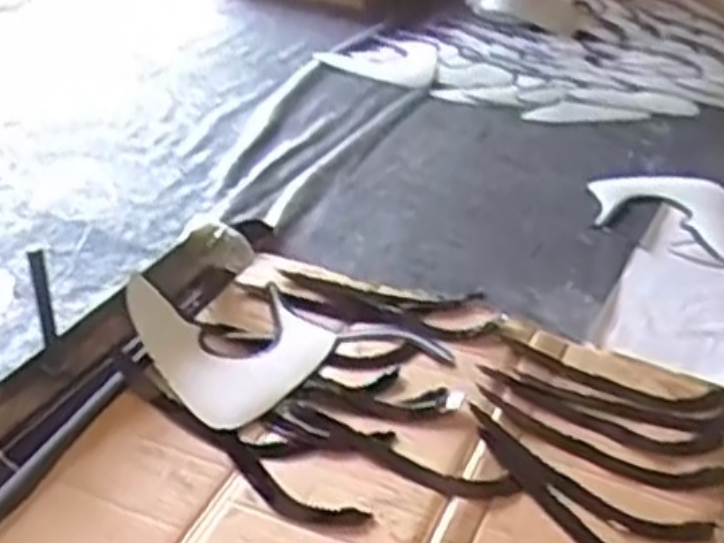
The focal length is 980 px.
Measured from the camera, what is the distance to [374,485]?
2.515 ft

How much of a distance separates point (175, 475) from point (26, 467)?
0.126 meters

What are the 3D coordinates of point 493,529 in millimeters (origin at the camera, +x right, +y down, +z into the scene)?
(98, 193, 733)

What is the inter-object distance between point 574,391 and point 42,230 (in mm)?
640

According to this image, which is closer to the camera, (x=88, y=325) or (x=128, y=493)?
(x=128, y=493)

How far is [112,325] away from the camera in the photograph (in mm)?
887

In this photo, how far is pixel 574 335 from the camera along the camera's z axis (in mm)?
988

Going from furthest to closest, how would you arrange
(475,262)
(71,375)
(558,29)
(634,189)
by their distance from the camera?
(558,29), (634,189), (475,262), (71,375)

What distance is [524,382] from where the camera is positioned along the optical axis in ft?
2.938

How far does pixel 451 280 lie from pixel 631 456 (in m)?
0.323

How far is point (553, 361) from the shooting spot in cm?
93.1

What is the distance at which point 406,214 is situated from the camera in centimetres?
122.1

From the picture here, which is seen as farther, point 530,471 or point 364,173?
point 364,173

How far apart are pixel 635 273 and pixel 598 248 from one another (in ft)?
0.284

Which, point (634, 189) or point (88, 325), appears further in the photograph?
point (634, 189)

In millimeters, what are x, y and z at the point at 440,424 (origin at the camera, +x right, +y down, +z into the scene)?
(67, 130, 837)

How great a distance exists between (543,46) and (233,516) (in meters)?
1.538

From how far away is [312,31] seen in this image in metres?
2.289

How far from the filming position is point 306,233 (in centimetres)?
115.9

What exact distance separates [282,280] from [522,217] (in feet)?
1.163

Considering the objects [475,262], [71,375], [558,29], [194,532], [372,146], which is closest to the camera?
[194,532]

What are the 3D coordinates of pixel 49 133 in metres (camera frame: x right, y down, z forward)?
(-0.444, -0.196, 1.379)

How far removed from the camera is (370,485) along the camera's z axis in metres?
0.766
